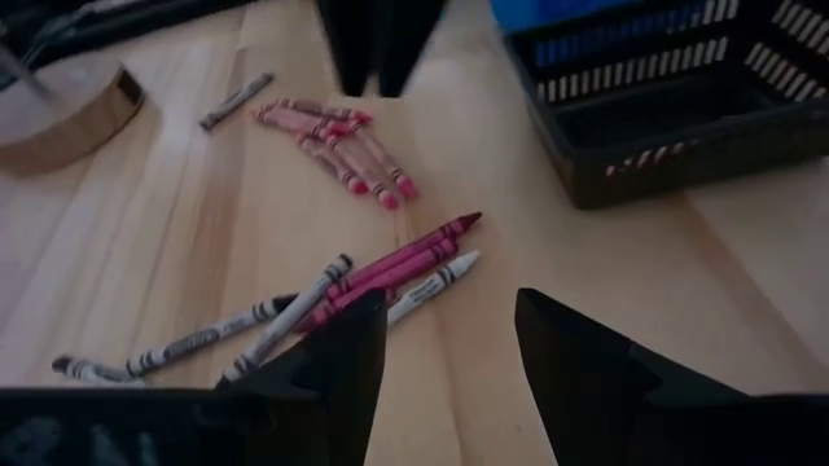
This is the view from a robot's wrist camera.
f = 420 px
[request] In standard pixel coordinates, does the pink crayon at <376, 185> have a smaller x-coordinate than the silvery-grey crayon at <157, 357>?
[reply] no
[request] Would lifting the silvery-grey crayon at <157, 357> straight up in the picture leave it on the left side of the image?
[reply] yes
